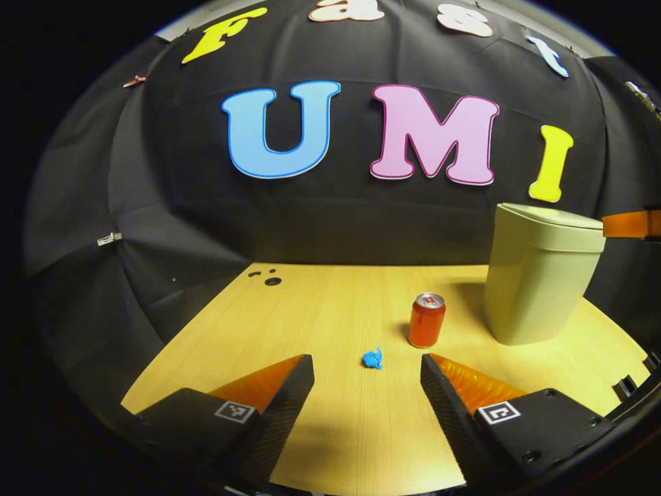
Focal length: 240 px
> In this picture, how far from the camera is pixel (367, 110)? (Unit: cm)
Approx. 52.4 cm
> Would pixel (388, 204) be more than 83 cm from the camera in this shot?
No
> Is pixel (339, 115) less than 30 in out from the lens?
Yes
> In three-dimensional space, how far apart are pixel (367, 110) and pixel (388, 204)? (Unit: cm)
Approx. 31.0 cm
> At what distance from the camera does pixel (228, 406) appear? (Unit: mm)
Approx. 71 mm
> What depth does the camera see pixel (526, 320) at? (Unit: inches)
Approx. 11.7 in
